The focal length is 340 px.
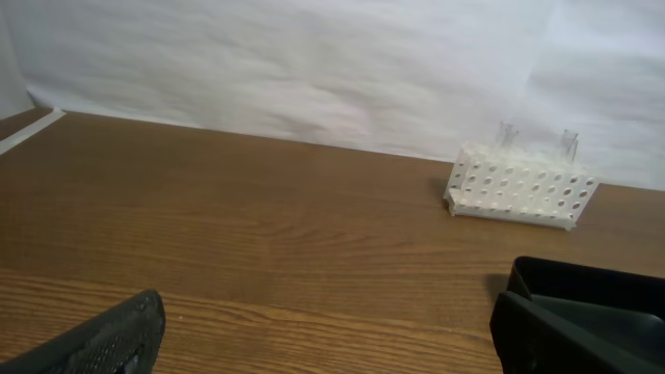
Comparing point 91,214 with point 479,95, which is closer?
point 91,214

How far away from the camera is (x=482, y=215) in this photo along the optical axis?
469 millimetres

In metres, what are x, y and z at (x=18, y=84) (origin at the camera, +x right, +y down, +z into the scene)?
(-0.570, -0.192, 0.621)

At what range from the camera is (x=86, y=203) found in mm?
408

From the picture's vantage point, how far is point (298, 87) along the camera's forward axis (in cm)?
59.3

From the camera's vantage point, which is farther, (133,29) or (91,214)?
(133,29)

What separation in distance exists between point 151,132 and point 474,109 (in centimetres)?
57.7

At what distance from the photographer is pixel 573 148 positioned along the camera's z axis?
60.1 cm

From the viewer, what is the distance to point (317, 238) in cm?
40.0

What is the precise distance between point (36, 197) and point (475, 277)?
0.525 m

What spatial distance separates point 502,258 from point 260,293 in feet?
0.957

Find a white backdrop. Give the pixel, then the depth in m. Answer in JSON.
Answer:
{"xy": [313, 62], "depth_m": 0.571}

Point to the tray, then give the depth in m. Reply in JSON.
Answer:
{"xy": [592, 302], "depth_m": 0.347}

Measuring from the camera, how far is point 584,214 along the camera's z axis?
0.527 metres

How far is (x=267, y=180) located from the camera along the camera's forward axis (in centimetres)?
50.5

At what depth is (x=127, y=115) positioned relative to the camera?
645 millimetres

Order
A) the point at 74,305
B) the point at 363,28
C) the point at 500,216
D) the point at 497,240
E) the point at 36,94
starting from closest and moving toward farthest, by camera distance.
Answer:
1. the point at 74,305
2. the point at 497,240
3. the point at 500,216
4. the point at 363,28
5. the point at 36,94

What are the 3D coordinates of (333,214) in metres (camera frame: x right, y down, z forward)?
(0.010, 0.035, 0.448)

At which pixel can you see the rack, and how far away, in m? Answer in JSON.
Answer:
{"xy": [520, 185], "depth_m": 0.446}

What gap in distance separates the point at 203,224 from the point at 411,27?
43.3 centimetres
